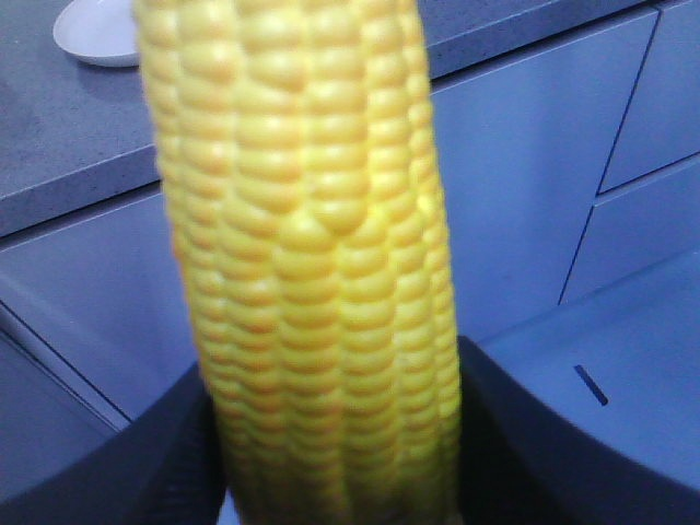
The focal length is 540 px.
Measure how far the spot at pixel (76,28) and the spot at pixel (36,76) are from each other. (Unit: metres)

~0.070 m.

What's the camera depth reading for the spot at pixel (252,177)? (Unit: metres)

~0.071 m.

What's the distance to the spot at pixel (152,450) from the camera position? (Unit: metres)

~0.075 m.

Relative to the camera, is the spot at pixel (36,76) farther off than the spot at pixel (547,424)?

Yep.

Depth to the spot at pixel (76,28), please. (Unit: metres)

~0.605 m.

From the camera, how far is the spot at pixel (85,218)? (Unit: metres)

~0.526 m.

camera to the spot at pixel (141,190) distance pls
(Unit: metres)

~0.530 m.

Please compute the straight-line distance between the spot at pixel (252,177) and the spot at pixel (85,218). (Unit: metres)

~0.509 m.

